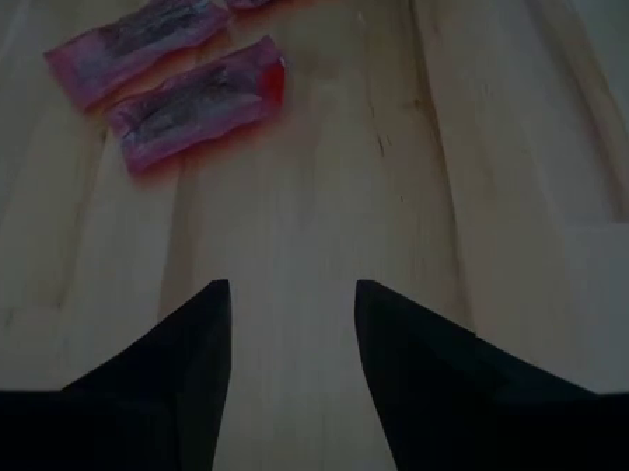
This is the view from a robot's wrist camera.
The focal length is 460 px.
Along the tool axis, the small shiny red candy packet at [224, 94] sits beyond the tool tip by 0.17 meters.
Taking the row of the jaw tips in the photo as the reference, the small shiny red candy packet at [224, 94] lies above it.
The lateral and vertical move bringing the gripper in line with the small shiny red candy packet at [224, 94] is 0.03 meters left and 0.03 meters up.
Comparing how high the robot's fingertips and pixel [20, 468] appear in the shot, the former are higher.
